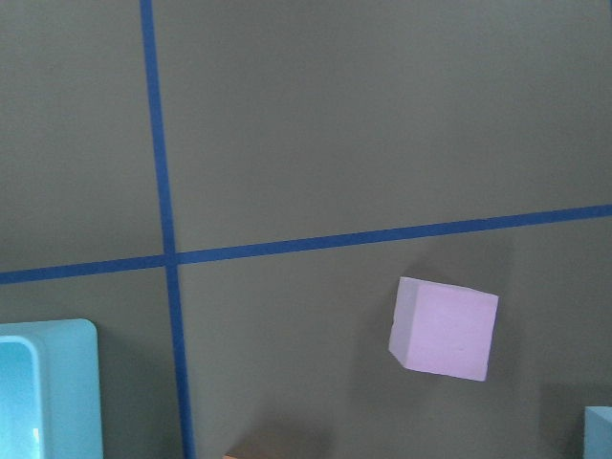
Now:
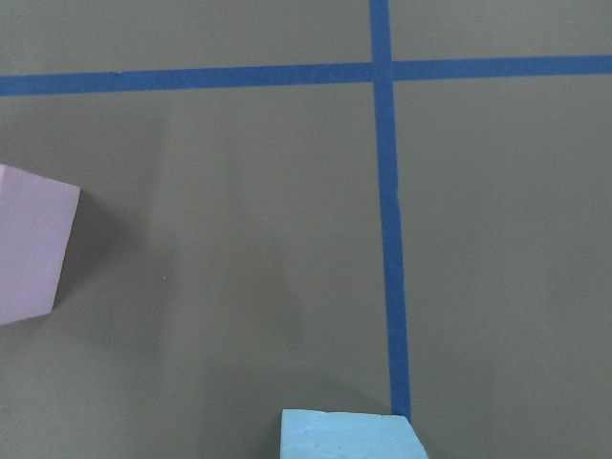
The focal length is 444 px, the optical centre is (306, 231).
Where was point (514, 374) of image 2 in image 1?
out of view
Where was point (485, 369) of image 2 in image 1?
out of view
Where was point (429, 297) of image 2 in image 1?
out of view
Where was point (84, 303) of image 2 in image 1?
hidden
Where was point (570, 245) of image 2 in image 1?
out of view
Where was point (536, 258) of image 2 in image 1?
out of view
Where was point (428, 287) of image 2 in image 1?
out of view
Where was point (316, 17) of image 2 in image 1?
[556, 182]
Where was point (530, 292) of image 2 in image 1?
out of view
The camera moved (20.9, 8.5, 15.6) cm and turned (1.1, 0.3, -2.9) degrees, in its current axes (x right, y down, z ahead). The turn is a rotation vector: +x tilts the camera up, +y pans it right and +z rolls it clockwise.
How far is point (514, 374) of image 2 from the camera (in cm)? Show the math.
Same point in image 1: out of view, so can't triangulate
Depth by eye ≈ 22.9 cm
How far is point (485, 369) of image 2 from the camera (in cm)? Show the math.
Same point in image 1: out of view, so can't triangulate
Depth by eye ≈ 22.8 cm
